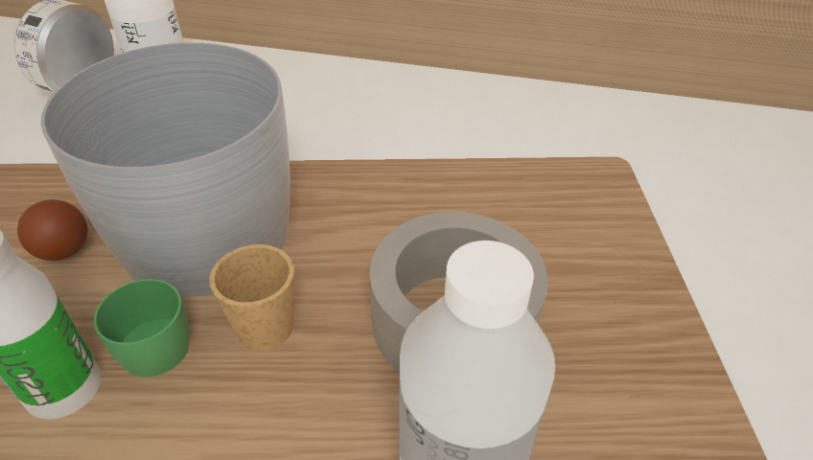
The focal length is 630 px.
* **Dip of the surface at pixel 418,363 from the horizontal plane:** 61°
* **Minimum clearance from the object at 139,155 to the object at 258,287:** 11mm
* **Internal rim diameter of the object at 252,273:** 43mm
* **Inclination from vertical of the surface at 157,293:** 2°
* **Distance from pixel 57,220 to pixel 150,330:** 102mm
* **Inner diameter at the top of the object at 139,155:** 137mm
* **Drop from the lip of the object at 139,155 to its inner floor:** 113mm
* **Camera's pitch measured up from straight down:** 46°
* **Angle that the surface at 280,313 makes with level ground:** 83°
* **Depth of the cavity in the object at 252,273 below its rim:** 50mm
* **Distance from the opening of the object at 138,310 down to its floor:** 34mm
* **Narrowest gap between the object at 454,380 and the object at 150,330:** 147mm
